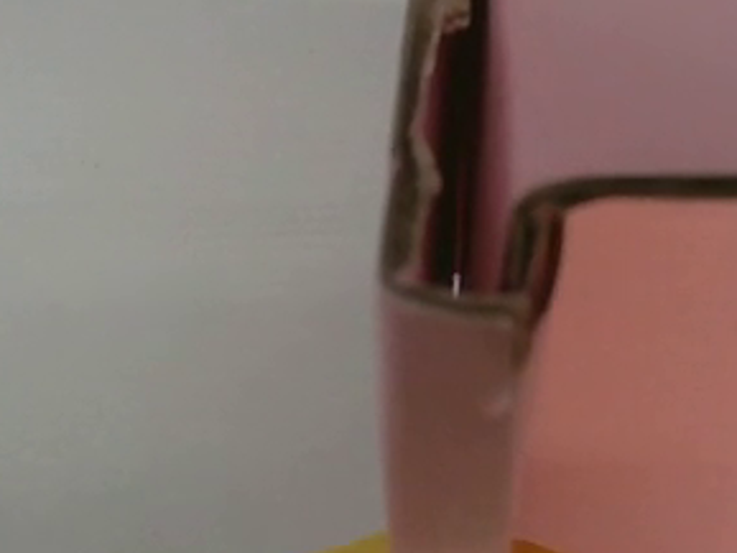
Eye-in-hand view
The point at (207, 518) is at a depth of 8 inches.
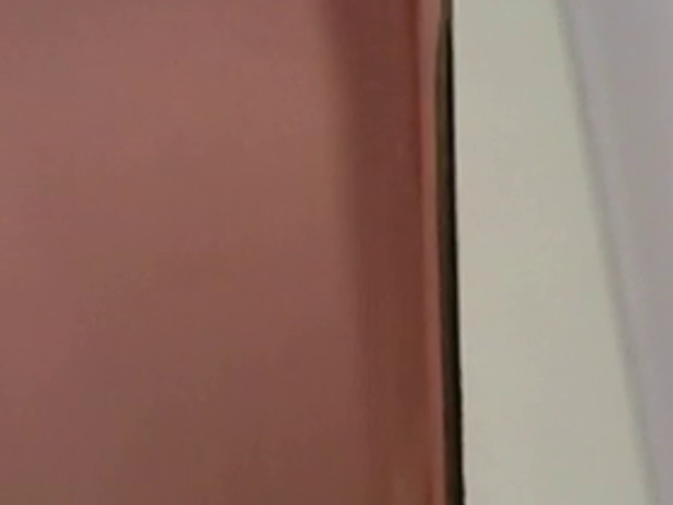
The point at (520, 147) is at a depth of 16 inches.
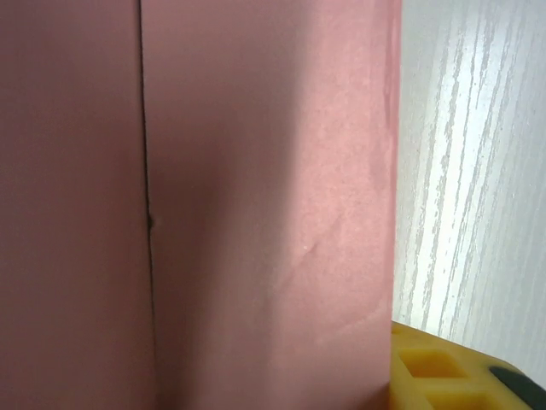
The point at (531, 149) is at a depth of 6 inches.
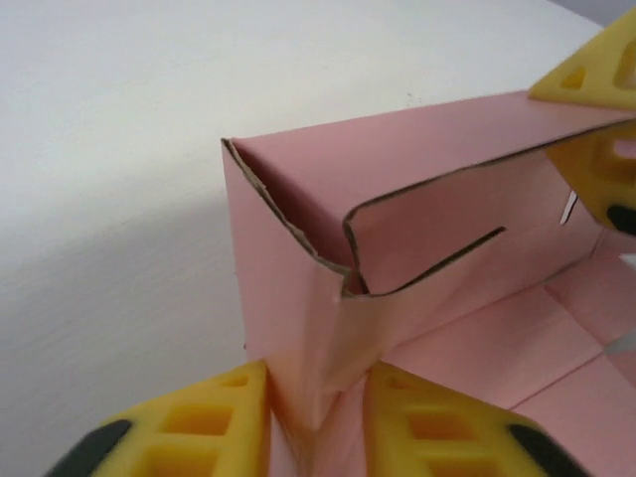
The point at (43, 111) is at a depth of 8 inches.
